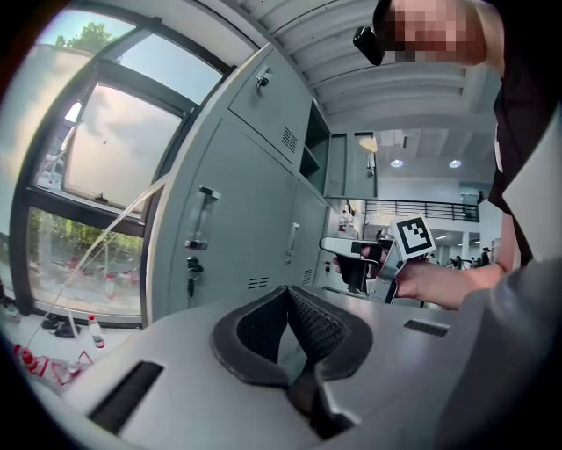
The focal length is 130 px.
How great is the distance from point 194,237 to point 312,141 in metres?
0.849

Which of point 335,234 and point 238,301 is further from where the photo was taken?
point 335,234

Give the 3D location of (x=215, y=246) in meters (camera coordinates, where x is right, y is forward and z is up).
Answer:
(-0.128, 0.234, -0.045)

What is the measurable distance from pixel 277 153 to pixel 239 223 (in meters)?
0.227

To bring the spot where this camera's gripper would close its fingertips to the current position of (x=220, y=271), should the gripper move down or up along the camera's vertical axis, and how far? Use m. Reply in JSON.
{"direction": "down", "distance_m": 0.044}

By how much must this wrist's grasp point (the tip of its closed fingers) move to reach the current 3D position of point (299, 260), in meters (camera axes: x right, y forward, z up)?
(0.056, 0.378, -0.090)

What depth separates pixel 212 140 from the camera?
0.677ft

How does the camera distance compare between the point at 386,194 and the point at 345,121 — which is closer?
the point at 345,121

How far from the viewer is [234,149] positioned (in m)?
0.246

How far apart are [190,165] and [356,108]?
6.650ft

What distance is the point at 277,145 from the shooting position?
345 millimetres

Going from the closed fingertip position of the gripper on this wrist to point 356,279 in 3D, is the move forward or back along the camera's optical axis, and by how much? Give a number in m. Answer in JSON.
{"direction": "forward", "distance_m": 0.122}

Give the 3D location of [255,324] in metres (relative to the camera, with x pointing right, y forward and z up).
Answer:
(-0.016, 0.067, -0.061)

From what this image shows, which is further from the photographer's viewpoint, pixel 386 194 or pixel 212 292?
pixel 386 194

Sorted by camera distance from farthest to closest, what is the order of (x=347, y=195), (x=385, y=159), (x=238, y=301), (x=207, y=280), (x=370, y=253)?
(x=385, y=159) → (x=347, y=195) → (x=207, y=280) → (x=370, y=253) → (x=238, y=301)

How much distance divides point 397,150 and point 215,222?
6162mm

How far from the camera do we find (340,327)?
0.055 m

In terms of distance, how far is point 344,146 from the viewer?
0.640m

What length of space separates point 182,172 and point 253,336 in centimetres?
23.5

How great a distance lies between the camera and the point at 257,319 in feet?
0.225

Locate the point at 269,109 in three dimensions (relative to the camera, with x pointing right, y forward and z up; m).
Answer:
(-0.039, 0.306, 0.320)

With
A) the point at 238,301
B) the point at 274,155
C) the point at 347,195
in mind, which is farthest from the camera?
the point at 347,195

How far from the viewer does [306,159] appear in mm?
649

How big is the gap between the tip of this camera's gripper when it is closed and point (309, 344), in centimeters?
5.0

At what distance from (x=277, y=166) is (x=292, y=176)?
7.6 cm

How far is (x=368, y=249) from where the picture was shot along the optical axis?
0.632 ft

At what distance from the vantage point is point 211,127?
0.200m
